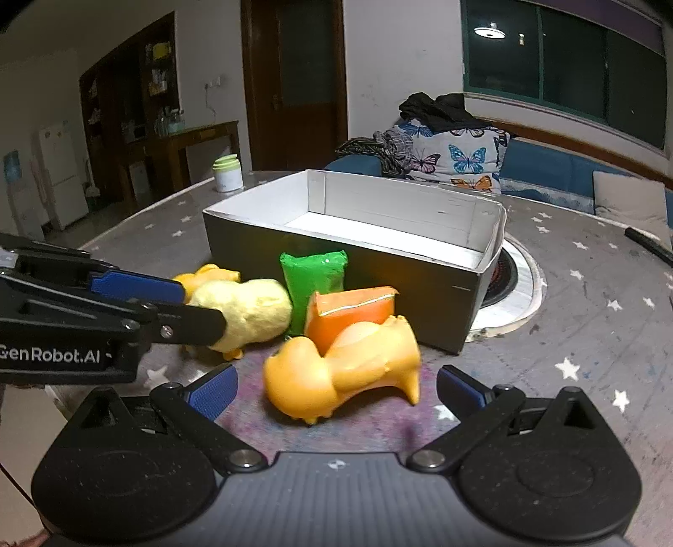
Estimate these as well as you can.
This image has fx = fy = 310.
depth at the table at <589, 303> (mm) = 261
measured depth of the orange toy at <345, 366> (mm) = 168
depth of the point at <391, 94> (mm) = 1746
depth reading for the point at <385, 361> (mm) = 168
